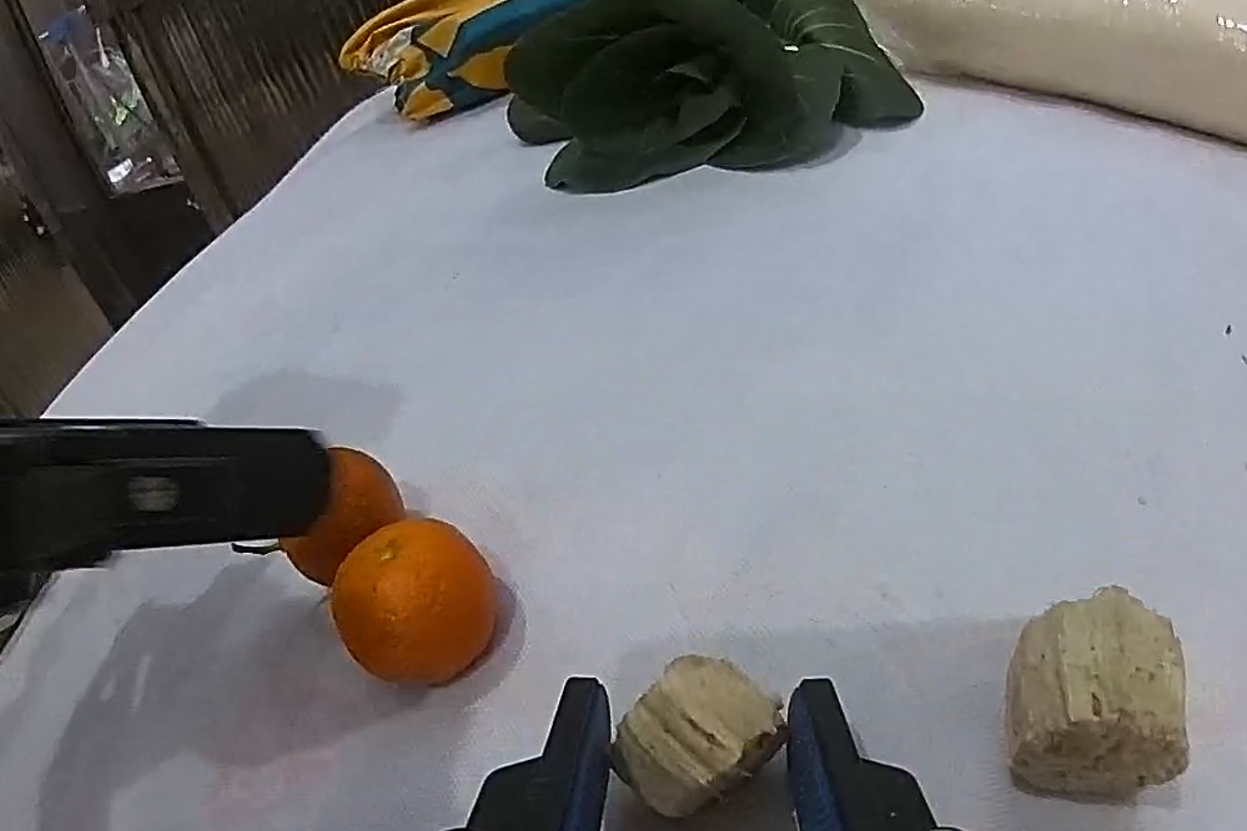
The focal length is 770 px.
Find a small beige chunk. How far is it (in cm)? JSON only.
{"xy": [698, 751], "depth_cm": 10.9}
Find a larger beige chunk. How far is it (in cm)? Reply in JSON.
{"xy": [1097, 705], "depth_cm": 9.5}
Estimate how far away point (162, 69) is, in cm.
78.8
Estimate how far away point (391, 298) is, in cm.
26.1
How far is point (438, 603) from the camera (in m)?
0.138
